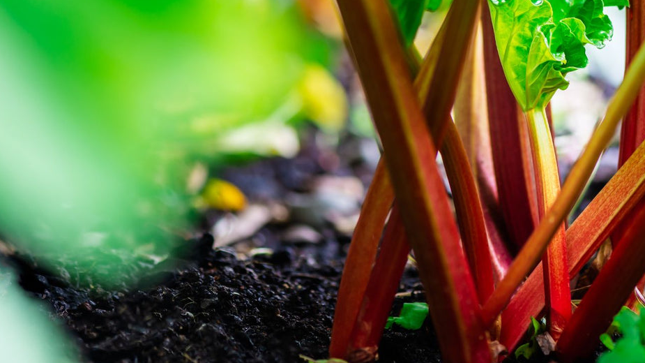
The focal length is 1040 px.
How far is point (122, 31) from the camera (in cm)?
22.7
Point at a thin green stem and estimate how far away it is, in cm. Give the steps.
Pixel: (558, 241)
Opposite edges: (537, 107), (560, 334)
Size in pixels = √((560 - 537)² + (334 - 107)²) = 228 px
Physical size ≈ 11.2 cm
Depth = focal length × physical size / size in pixels = 1040 × 11.2 / 228 = 51.1 cm
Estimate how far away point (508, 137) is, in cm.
60.2
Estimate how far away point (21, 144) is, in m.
0.222
